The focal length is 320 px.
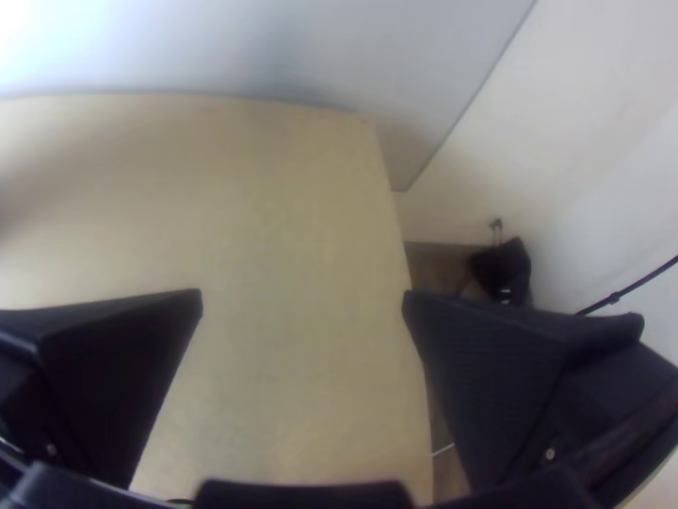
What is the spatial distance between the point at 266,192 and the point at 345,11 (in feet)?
1.235

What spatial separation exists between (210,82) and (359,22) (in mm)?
335

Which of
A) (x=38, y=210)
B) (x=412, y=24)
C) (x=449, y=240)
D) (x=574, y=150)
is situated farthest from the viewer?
(x=449, y=240)

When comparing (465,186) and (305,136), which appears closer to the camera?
(305,136)

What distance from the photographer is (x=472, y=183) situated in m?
1.036

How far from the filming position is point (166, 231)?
0.375m

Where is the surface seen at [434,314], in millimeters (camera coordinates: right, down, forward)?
(28, 18, 92)

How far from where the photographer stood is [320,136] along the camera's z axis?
0.523 metres

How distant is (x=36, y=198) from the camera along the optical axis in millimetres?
316

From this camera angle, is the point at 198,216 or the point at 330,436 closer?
the point at 330,436

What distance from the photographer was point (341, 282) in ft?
1.390

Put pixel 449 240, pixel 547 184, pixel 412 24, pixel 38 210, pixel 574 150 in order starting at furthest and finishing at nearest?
1. pixel 449 240
2. pixel 547 184
3. pixel 574 150
4. pixel 412 24
5. pixel 38 210

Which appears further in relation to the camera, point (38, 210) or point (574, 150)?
point (574, 150)

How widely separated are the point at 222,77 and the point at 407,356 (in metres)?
0.621

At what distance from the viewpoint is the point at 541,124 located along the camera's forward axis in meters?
0.777

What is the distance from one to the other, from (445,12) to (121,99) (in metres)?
0.644

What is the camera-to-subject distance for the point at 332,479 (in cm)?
31.4

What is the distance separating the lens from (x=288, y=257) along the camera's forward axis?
415 mm

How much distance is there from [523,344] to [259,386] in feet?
1.098

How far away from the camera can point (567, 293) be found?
1311mm

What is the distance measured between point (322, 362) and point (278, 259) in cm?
14.1

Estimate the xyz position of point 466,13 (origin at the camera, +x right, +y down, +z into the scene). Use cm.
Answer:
(27.6, -46.8, 48.0)

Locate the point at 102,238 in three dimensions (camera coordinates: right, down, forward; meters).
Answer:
(-0.306, -0.013, 0.339)
